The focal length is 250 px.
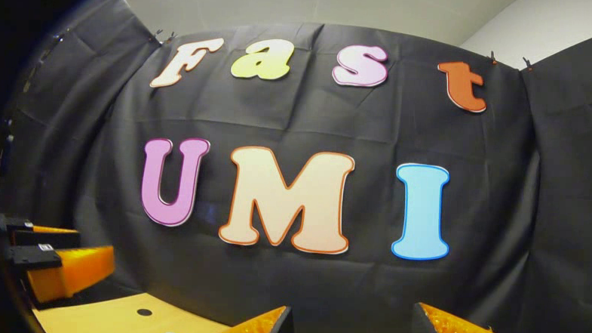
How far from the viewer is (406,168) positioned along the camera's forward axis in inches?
25.17

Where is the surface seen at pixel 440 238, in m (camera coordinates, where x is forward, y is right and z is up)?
(0.543, 0.390, -0.218)

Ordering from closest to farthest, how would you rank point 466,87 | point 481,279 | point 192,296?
point 481,279 < point 192,296 < point 466,87

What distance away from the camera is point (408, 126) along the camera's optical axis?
0.700 metres

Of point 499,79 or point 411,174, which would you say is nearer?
point 411,174

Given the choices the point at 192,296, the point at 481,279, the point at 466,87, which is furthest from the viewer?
the point at 466,87

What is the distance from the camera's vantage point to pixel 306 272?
0.583 meters

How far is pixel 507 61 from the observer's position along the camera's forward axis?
3.344 ft

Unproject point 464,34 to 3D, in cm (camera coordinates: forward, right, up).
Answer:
(182.4, 169.4, 183.1)

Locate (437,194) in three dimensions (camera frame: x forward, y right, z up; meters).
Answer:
(0.591, 0.396, -0.082)

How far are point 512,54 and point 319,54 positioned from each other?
54.34 inches

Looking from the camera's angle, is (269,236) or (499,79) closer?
(269,236)

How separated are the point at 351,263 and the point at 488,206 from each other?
1.528ft

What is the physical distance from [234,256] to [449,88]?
994 mm

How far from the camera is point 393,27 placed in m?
2.056

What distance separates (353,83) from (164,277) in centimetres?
96.8

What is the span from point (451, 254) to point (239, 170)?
664mm

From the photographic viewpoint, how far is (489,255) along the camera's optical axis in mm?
503

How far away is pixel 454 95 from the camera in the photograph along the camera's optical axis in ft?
2.419

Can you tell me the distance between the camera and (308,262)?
0.589 meters

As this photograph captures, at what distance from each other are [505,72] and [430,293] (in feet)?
4.003

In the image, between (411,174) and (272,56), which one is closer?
(411,174)

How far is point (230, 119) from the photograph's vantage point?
735mm
